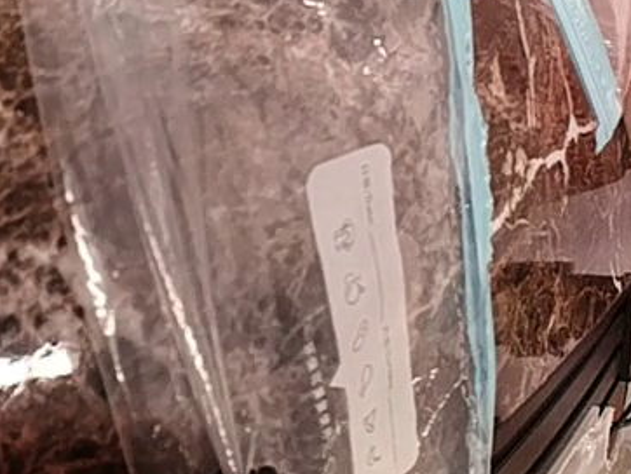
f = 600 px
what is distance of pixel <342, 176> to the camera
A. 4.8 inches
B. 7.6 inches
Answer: A
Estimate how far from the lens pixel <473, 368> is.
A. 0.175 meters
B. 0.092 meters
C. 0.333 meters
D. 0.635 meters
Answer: A
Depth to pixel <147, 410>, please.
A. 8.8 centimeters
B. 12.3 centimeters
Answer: A
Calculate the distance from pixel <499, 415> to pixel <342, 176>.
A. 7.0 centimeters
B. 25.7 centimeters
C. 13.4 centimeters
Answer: C
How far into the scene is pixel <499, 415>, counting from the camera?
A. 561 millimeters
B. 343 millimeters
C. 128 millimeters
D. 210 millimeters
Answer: D
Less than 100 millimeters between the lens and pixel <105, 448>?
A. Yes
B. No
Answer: A
